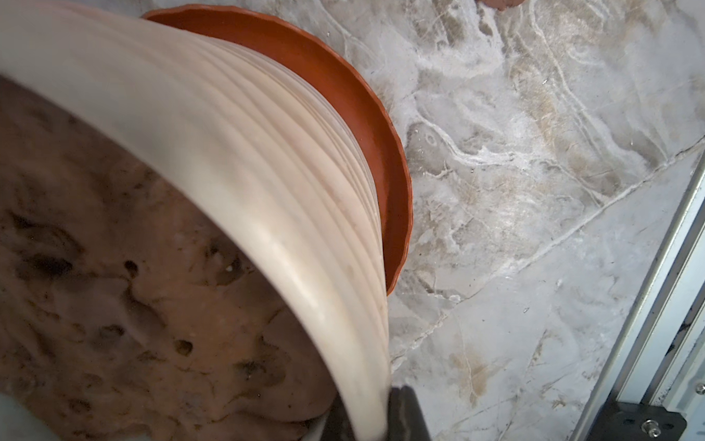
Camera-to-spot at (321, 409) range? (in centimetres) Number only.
14.4
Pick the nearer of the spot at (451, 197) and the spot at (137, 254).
spot at (137, 254)
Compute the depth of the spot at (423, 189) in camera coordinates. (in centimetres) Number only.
23.2
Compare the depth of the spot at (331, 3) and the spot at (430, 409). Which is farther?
spot at (430, 409)
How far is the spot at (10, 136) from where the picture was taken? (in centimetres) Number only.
11.2
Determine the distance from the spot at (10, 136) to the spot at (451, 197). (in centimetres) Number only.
20.8
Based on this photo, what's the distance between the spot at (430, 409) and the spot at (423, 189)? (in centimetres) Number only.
18.8
